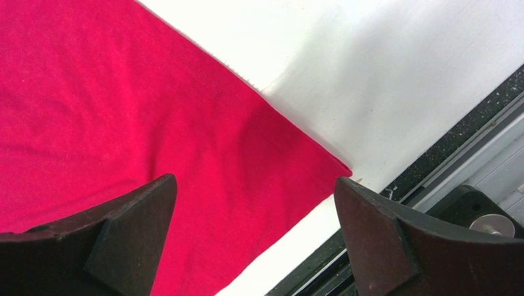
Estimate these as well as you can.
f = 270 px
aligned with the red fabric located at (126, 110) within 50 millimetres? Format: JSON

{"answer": false}

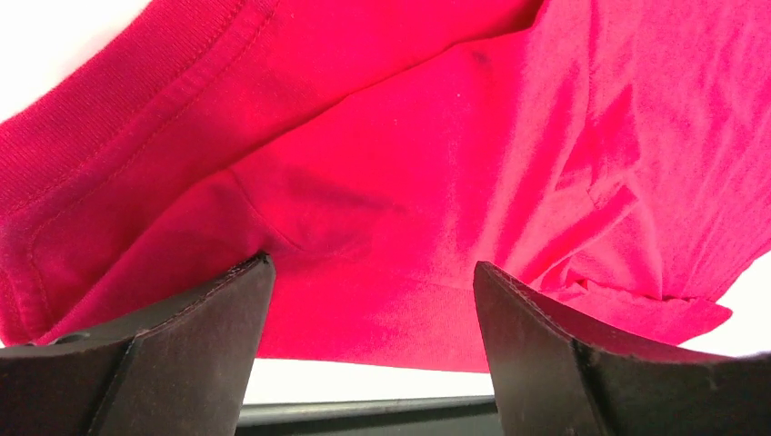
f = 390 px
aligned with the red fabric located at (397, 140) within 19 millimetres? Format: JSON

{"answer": false}

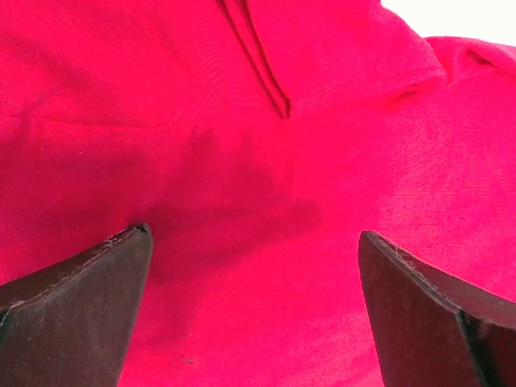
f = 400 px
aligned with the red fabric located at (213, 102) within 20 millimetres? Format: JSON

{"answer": false}

